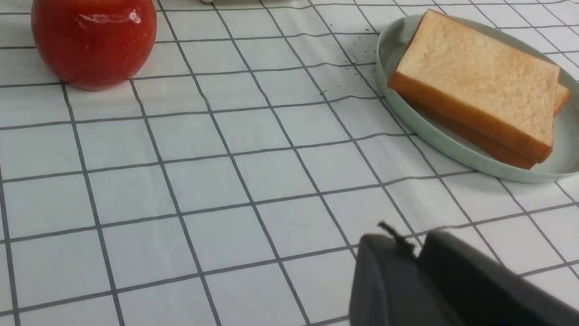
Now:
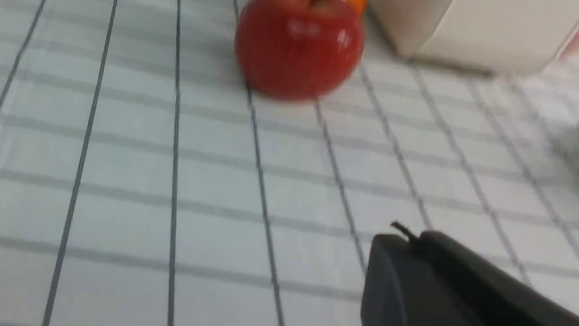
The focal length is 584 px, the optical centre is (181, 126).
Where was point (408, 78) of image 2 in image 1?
[214, 22]
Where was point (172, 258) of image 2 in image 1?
[14, 299]
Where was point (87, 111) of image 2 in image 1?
out of view
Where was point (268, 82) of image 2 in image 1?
[75, 85]
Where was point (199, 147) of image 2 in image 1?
[23, 170]
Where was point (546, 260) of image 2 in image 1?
[340, 179]
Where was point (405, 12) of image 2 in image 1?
out of view
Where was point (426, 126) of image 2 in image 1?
[234, 73]
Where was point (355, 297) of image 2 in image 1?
[184, 274]
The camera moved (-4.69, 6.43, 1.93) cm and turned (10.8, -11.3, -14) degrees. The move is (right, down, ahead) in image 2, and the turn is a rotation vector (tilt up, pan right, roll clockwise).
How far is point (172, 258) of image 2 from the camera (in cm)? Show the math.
Same point in image 1: (14, 299)
Lens distortion: small
Corrected for the turn = (14, 299) rotated by (-10.8, 11.3, 14) degrees = (75, 381)
Disparity in y = 381 - 258 = 123 px
Pixels from centre = 381 - 126 = 255 px
Depth = (focal length * move down - pixels from centre * move ahead) / disparity = (584 * 6.43 - 255 * 1.93) / 123 = (3755.12 - 492.15) / 123 = 3262.97 / 123 = 26.5 cm
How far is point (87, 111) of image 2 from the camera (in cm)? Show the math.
Same point in image 1: out of view, so can't triangulate
Depth by eye ≈ 33.5 cm
